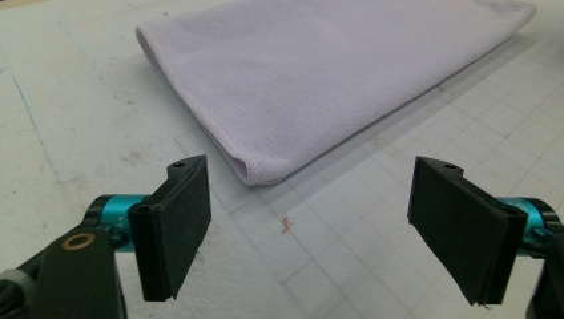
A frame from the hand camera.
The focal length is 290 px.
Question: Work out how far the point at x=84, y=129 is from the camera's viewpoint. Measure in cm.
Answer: 19.7

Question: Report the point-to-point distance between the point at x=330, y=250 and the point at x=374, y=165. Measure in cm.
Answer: 6.8

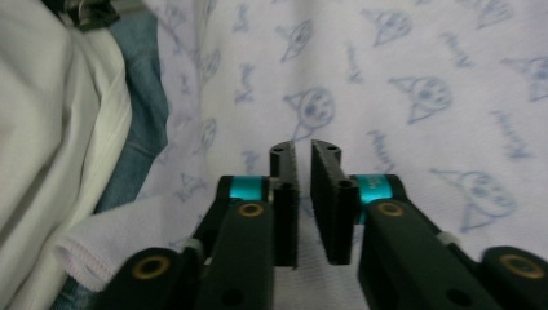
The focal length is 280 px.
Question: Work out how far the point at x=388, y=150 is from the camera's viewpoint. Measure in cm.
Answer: 12.8

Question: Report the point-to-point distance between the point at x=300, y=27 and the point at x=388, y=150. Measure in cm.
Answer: 9.4

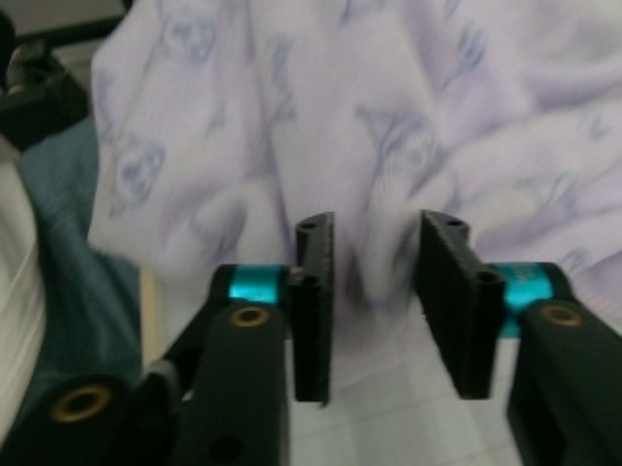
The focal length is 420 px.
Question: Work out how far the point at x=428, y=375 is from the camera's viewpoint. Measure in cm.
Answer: 14.3

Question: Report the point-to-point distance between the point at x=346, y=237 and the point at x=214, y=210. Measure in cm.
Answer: 3.8

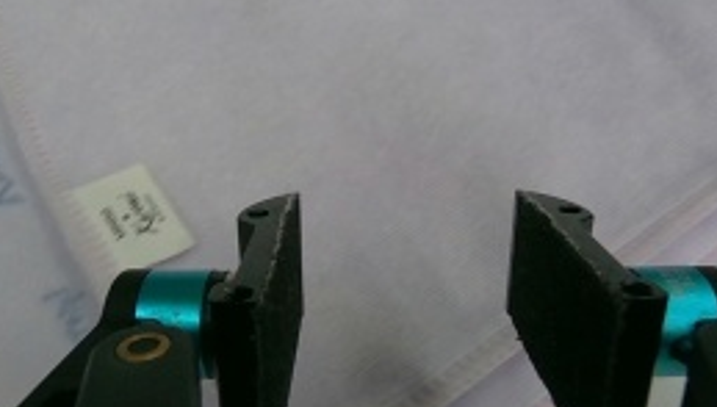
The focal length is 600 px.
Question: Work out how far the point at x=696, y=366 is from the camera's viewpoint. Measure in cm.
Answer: 6.8

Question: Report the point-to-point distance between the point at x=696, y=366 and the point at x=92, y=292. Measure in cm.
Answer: 12.2

